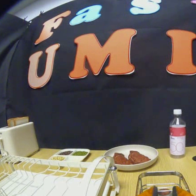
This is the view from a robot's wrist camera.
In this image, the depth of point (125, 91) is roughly 647 millimetres.
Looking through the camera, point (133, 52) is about 654 millimetres away.
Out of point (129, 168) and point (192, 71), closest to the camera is point (129, 168).
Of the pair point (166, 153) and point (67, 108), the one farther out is point (67, 108).
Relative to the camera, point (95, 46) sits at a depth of 732 millimetres.
